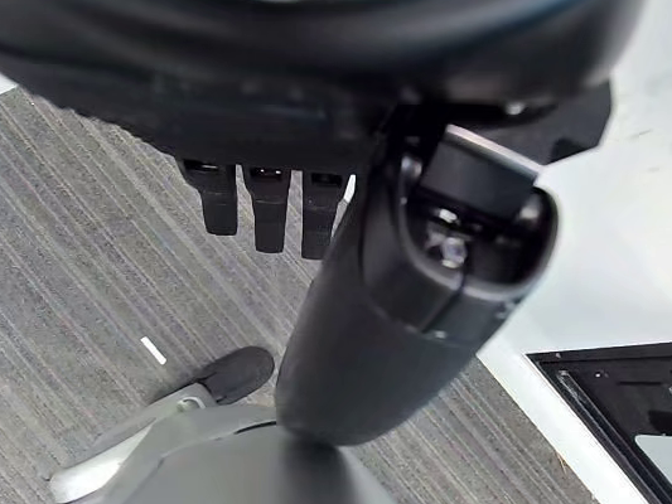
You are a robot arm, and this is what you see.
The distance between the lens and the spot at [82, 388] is 52.8 cm.
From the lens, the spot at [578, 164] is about 35.9 cm away.
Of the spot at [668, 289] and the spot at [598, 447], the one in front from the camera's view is the spot at [668, 289].
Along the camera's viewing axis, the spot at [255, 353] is 59.6 cm out.
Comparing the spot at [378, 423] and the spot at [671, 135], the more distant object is the spot at [671, 135].
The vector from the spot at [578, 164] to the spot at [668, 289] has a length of 15.4 cm.
